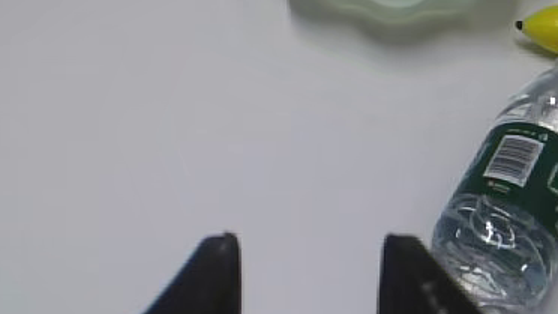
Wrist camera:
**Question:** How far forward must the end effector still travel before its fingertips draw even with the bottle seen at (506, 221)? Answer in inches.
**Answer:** 7.8 in

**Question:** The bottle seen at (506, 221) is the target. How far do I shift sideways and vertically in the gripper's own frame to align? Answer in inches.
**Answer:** right by 3.8 in, down by 4.3 in

